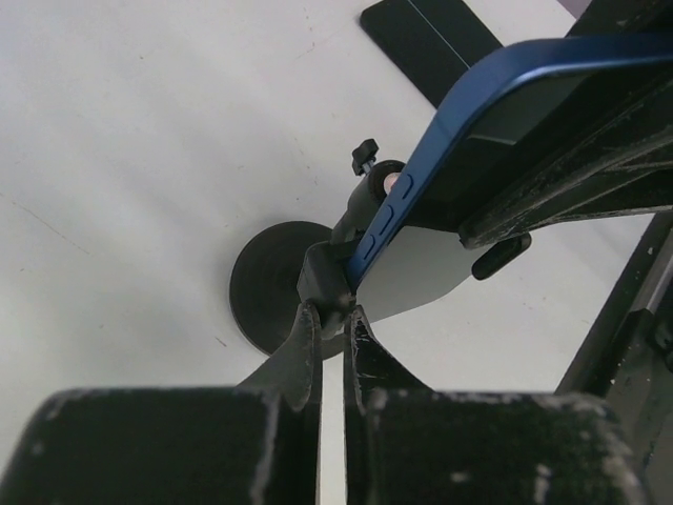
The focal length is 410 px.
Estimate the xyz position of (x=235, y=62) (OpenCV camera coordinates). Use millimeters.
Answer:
(-98, -180, 381)

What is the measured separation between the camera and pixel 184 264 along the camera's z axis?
1.020ft

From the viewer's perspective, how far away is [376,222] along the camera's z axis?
11.2 centimetres

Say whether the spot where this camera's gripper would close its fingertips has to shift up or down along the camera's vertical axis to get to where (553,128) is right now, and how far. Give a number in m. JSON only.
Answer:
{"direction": "up", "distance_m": 0.047}

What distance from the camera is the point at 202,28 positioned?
0.382 metres

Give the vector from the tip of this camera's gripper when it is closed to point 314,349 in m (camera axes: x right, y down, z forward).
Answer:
(-0.004, 0.005, -0.048)

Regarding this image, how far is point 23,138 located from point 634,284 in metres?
0.586

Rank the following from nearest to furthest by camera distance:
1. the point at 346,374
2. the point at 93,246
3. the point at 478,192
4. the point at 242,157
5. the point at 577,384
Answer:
the point at 346,374, the point at 478,192, the point at 93,246, the point at 242,157, the point at 577,384

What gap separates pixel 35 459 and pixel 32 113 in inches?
14.78

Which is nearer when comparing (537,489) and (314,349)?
(537,489)

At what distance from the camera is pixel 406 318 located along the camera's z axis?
1.150 feet

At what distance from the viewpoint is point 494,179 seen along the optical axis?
4.16 inches

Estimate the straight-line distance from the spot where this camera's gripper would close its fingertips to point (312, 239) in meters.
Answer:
0.185

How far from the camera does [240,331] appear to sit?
1.010 ft

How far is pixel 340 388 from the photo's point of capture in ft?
0.246

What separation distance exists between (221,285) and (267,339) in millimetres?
56

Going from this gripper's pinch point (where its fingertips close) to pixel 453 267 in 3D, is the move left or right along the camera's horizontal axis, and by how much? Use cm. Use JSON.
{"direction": "right", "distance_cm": 4.5}

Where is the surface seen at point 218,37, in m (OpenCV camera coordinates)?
(-0.115, -0.206, 0.384)

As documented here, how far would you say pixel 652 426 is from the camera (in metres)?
0.381

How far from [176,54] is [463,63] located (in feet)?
1.000

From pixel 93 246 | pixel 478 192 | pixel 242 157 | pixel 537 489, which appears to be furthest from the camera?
pixel 242 157

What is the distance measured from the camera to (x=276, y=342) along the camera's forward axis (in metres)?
0.300

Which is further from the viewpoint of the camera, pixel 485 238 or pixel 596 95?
pixel 485 238

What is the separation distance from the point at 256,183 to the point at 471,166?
0.275m

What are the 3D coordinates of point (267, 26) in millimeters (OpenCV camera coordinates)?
(-72, -228, 406)

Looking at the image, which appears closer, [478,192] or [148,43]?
[478,192]
